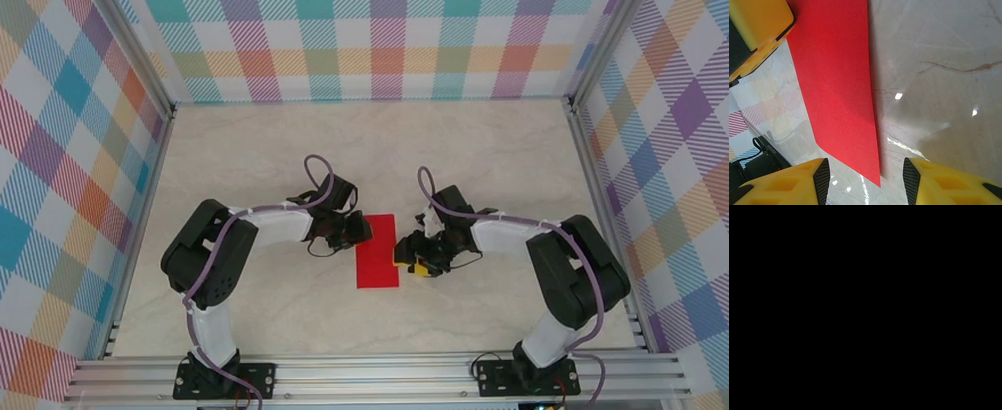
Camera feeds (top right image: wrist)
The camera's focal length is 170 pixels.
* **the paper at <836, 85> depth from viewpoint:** 12.0 cm.
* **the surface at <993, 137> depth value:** 6.5 cm.
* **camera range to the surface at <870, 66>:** 9.3 cm.
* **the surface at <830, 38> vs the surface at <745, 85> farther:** The surface at <745, 85>.
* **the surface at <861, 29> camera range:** 8.6 cm.
